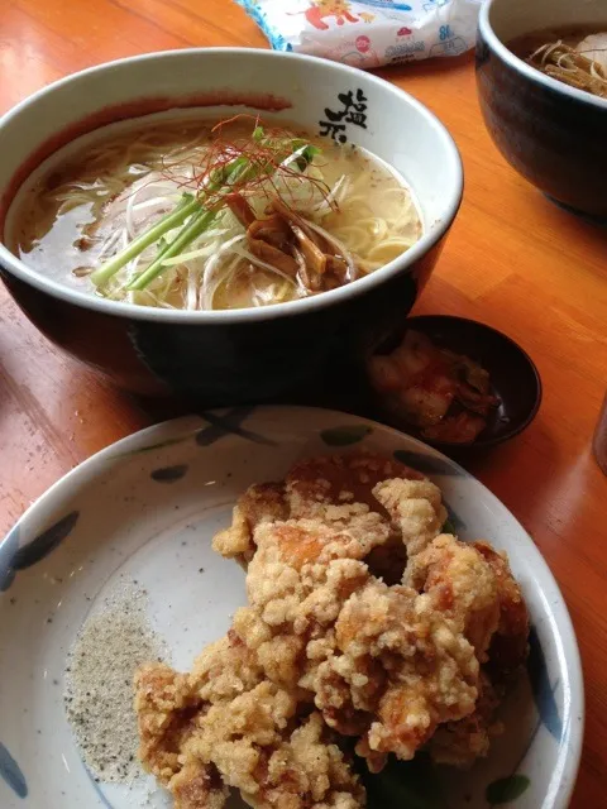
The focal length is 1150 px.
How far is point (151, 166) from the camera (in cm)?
53.3
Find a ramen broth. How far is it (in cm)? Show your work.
Pixel: (238, 215)
Endpoints: (14, 215), (416, 211)
Apparent size = √((416 - 14)² + (215 - 211)²) = 402 px
Physical size ≈ 17.5 cm
Depth = focal length × physical size / apparent size = 1150 × 17.5 / 402 = 50.1 cm
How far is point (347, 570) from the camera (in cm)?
37.4
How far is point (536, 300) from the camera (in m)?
0.530
